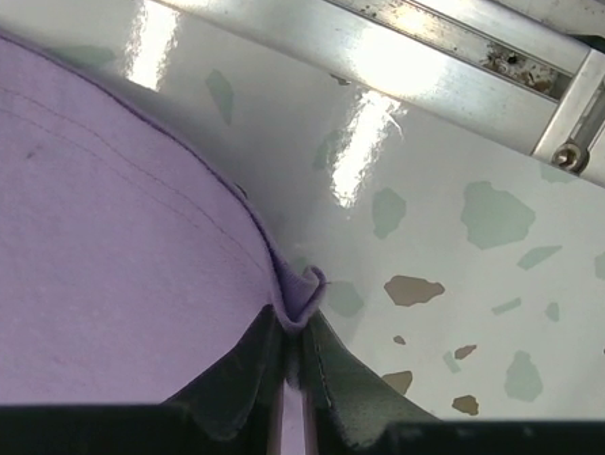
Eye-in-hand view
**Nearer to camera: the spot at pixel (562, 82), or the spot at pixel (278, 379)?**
spot at pixel (278, 379)

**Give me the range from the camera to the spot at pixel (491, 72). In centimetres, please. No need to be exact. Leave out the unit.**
18

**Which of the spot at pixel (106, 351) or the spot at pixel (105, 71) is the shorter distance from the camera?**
spot at pixel (105, 71)

